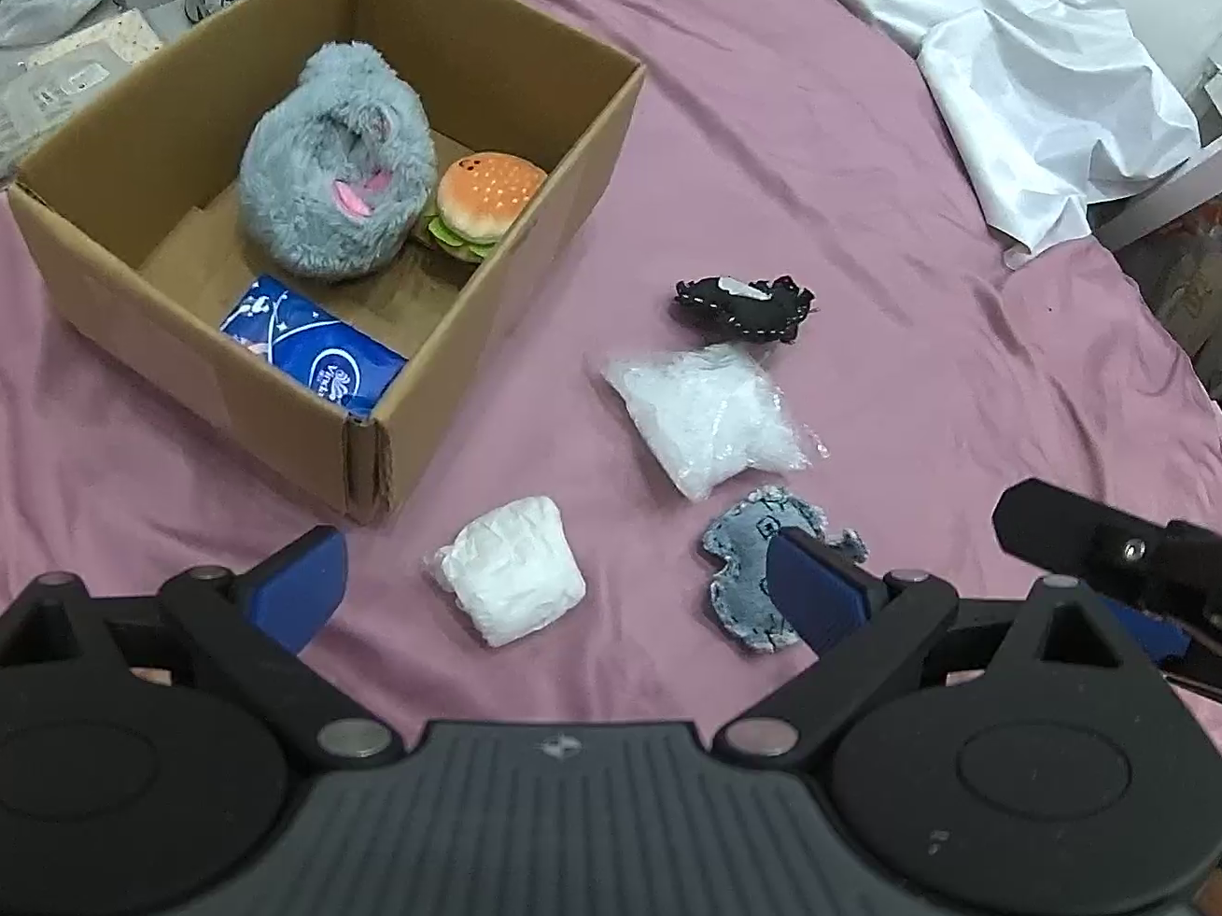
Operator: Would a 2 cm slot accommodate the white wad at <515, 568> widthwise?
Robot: No.
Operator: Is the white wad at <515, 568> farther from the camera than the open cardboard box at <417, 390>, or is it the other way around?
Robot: The white wad.
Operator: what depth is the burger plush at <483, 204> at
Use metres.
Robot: 0.273 m.
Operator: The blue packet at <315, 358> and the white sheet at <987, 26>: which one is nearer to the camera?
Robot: The blue packet.
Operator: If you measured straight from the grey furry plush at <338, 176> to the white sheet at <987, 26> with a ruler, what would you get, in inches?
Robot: 27.1 in.
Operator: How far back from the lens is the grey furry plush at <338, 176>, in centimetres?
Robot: 24.4 cm.
